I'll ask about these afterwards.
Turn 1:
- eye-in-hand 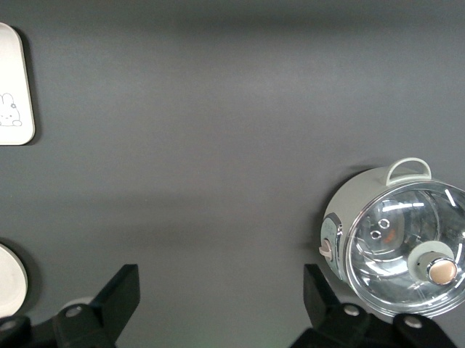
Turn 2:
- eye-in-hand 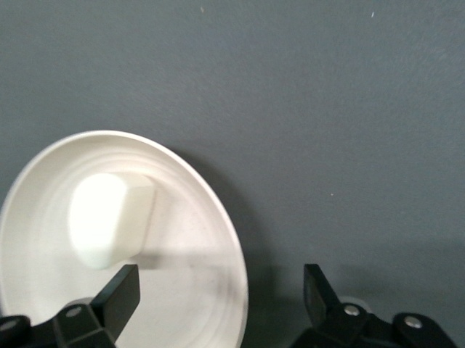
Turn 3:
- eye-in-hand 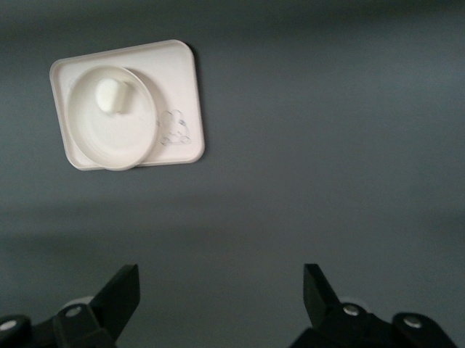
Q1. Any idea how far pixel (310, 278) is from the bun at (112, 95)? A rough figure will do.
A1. 52 cm

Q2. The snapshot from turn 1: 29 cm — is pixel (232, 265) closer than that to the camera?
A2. no

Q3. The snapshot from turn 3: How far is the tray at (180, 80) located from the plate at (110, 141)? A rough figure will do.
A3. 19 cm

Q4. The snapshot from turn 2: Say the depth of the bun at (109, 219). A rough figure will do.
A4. 17 cm

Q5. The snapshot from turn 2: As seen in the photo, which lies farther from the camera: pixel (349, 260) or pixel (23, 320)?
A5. pixel (349, 260)

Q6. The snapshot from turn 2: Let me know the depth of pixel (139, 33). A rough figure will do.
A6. 20 cm

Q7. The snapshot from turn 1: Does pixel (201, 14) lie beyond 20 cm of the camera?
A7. yes

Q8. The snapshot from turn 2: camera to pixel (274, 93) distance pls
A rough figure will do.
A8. 18 cm

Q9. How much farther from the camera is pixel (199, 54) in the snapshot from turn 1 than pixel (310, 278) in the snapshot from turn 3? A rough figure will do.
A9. 39 cm

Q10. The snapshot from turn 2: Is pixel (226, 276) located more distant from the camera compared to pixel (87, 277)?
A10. no

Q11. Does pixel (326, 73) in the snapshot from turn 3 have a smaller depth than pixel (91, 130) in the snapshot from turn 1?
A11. yes

